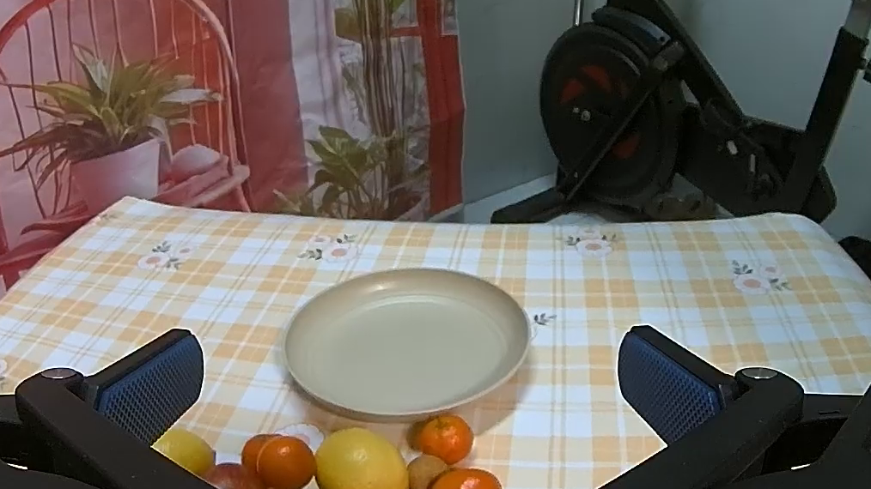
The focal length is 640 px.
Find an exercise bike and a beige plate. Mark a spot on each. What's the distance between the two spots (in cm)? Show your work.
Exercise bike: at (637, 115), depth: about 146.8 cm
Beige plate: at (408, 343), depth: about 52.6 cm
Offset across the image: about 62.2 cm
Depth offset = 146.8 - 52.6 = 94.2 cm
Distance = sqrt(offset across the image^2 + depth offset^2) = sqrt(62.2^2 + 94.2^2) = 112.9 cm
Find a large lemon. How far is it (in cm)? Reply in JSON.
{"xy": [361, 471], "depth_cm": 35.1}
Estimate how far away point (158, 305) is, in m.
0.60
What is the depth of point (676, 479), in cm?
6.3
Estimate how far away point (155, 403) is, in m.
0.11
